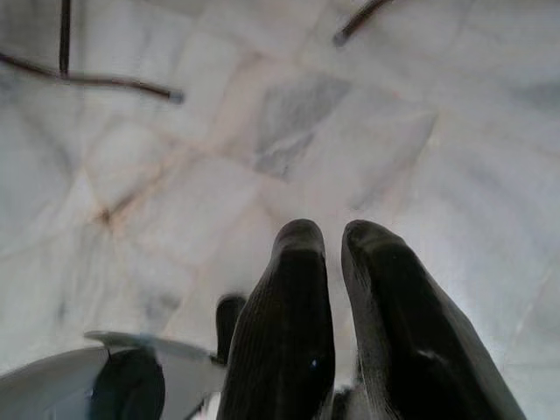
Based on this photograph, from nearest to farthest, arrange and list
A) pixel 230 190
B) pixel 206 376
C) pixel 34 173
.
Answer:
pixel 206 376 < pixel 230 190 < pixel 34 173

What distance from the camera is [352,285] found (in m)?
0.084

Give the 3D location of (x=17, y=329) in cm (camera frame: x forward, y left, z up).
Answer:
(76.6, 57.1, -26.5)

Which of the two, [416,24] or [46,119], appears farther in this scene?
[46,119]

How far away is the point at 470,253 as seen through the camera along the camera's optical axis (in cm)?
61.5

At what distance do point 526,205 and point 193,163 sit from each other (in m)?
0.642

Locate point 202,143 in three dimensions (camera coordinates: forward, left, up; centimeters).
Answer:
(77.4, 17.0, 14.0)

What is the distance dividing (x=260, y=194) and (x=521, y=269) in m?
0.482

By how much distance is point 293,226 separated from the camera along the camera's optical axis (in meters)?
0.093

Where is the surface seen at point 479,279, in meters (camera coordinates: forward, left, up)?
(0.604, -0.341, -0.123)

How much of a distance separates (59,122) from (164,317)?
0.572 meters

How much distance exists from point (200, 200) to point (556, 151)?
672 mm

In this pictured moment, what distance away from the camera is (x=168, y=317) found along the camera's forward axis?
690 mm

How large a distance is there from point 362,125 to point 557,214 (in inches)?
14.60

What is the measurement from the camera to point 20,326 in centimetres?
76.6

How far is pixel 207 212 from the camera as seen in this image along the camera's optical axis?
72.7 centimetres

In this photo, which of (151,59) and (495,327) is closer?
(495,327)

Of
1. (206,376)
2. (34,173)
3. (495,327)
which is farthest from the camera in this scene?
(34,173)

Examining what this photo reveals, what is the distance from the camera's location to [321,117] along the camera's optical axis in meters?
0.729

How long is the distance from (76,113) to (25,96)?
0.566 ft

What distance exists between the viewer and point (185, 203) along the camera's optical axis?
74.3cm

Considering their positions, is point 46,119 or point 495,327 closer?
point 495,327

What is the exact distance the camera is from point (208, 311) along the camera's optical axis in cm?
67.8
